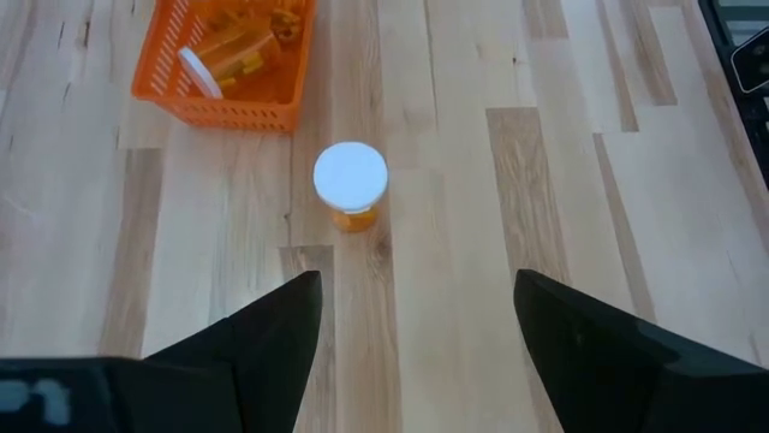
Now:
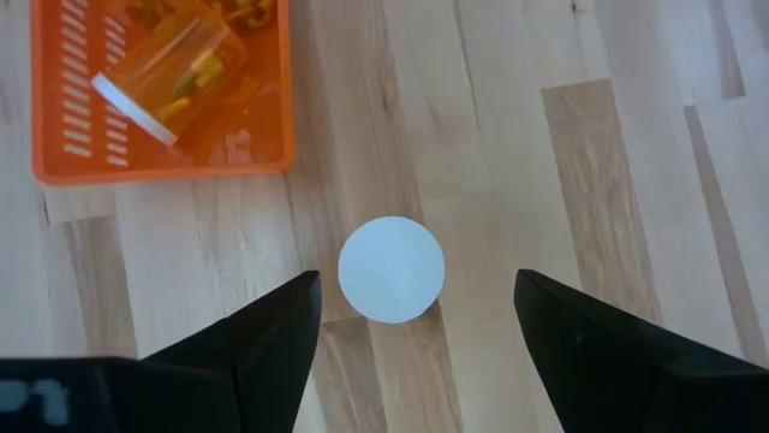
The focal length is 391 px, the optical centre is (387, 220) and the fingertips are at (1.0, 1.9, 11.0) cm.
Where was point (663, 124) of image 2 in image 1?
[577, 143]
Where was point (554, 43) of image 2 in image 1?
[498, 80]
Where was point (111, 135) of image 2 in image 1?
[180, 83]
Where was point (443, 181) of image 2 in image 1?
[406, 157]
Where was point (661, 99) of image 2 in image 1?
[575, 125]
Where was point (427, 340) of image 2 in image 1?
[377, 271]
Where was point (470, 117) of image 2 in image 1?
[432, 118]
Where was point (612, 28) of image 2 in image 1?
[541, 76]
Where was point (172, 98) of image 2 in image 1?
[225, 76]
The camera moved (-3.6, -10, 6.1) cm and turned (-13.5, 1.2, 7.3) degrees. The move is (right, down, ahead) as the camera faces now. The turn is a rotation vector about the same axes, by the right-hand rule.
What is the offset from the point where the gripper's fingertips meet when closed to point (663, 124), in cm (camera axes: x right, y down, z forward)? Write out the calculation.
Same point in image 1: (577, 143)
Lens distortion: small
Corrected for the turn = (577, 143) rotated by (13.5, -1.2, -7.3) degrees = (565, 16)
Parallax in y = 16 − 124 = -108 px
Pixels from centre = 16 − 220 = -204 px
Depth = (focal length × move down − pixels from centre × move ahead) ÷ parallax = (391 × (-10) − (-204) × 6.1) ÷ (-108) = (-3910 − (-1244.4)) ÷ (-108) = -2665.6 ÷ (-108) = 24.7 cm
Right of the camera ≈ 17.7 cm
Down from the camera ≈ -6.1 cm
From the fingertips = (right, down, depth) − fingertips = (17.7, -6.1, 24.7) − (1.0, 1.9, 11.0) = (16.7, -8.0, 13.7) cm
Between the fingers? no
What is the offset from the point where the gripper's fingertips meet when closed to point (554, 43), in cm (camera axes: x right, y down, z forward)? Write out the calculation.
Same point in image 1: (498, 80)
Lens distortion: small
Corrected for the turn = (498, 80) rotated by (13.5, -1.2, -7.3) degrees = (476, -49)
Parallax in y = -49 − 43 = -92 px
Pixels from centre = -49 − 220 = -269 px
Depth = (focal length × move down − pixels from centre × move ahead) ÷ parallax = (391 × (-10) − (-269) × 6.1) ÷ (-92) = (-3910 − (-1640.9)) ÷ (-92) = -2269.1 ÷ (-92) = 24.7 cm
Right of the camera ≈ 10.7 cm
Down from the camera ≈ -11.3 cm
From the fingertips = (right, down, depth) − fingertips = (10.7, -11.3, 24.7) − (1.0, 1.9, 11.0) = (9.7, -13.2, 13.7) cm
Between the fingers? no
